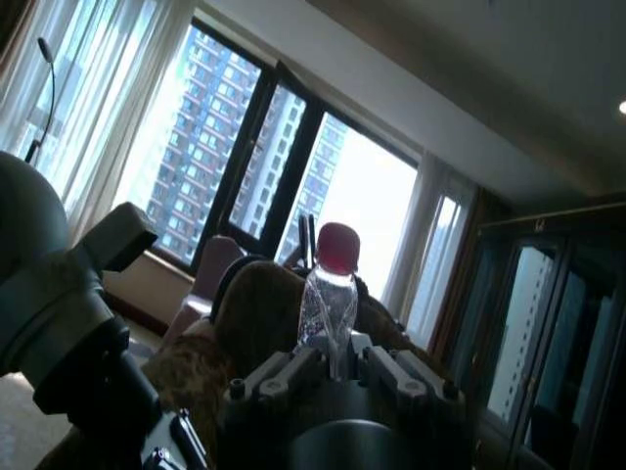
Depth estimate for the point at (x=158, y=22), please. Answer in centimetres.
The depth is 258.0 cm.

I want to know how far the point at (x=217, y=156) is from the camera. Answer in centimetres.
Estimated at 282.7 cm.

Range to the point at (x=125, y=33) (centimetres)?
251.2 cm.

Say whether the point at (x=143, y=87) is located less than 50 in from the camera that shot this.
No

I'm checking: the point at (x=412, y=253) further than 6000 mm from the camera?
No

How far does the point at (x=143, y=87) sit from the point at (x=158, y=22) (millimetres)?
I get 421 mm.

